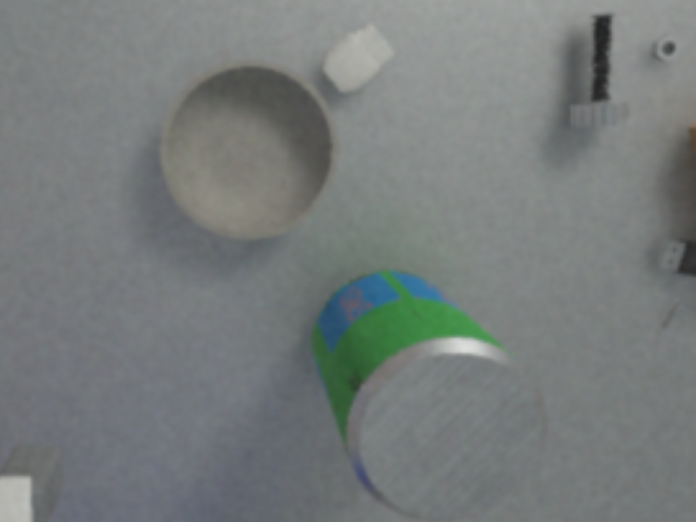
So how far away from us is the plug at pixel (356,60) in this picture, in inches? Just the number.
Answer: 13.2
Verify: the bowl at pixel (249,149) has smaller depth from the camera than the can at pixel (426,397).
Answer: no
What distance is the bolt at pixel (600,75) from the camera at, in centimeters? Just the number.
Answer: 35.0
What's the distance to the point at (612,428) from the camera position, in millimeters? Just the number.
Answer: 412
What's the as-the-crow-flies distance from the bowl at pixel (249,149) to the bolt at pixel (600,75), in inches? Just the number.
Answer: 6.3
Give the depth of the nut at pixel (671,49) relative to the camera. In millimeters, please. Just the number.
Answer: 367
